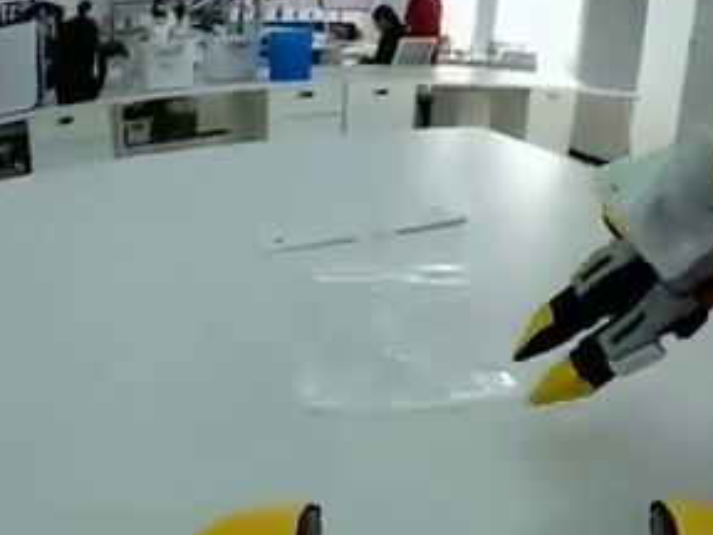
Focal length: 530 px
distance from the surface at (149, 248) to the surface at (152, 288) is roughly 11 cm
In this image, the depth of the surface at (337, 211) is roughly 76 cm.
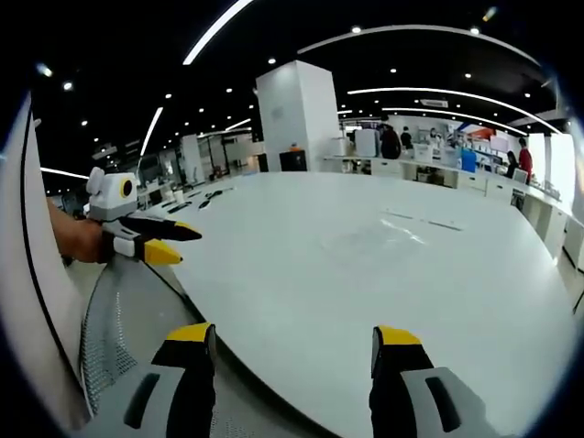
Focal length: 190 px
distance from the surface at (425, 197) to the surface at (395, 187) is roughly 20 cm
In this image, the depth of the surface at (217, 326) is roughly 25 cm.
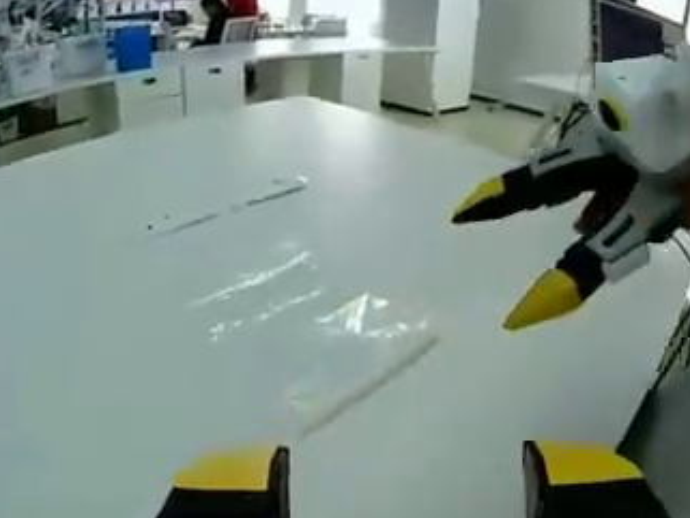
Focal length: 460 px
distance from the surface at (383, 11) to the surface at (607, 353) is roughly 486 cm
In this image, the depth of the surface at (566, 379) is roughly 37 cm.
